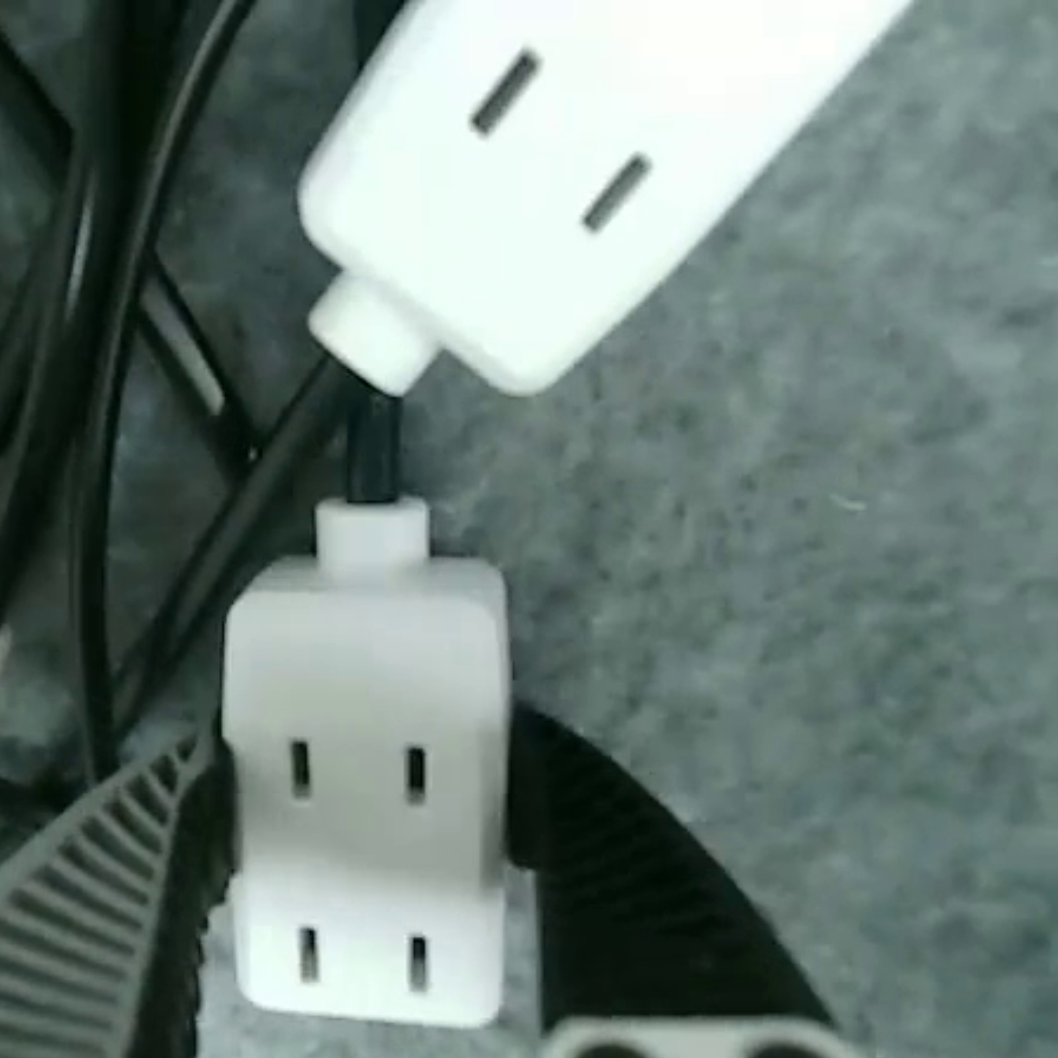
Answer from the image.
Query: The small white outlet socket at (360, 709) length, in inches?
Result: Somewhere around 1.9 inches.
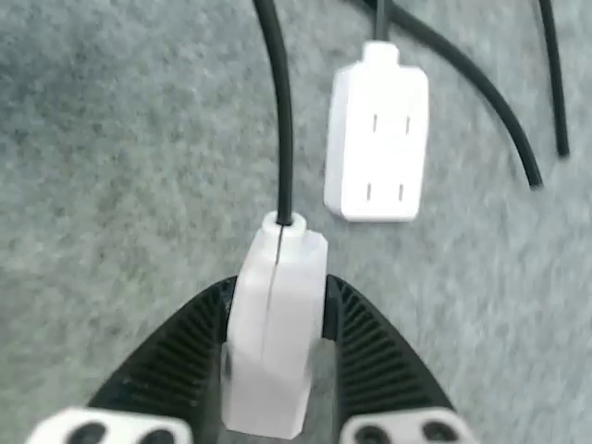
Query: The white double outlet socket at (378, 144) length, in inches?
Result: Somewhere around 2.3 inches.
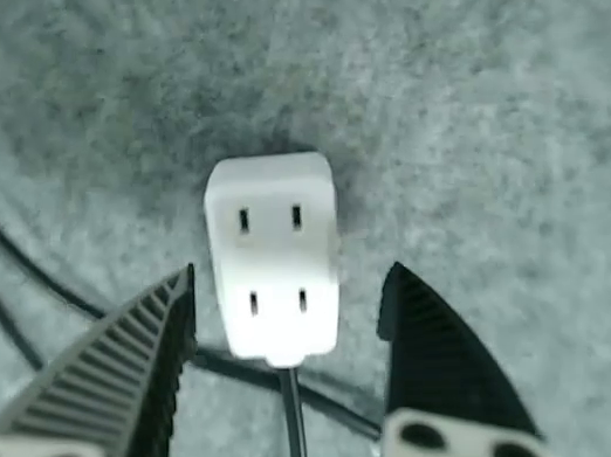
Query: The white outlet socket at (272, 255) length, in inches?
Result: Somewhere around 2.2 inches.
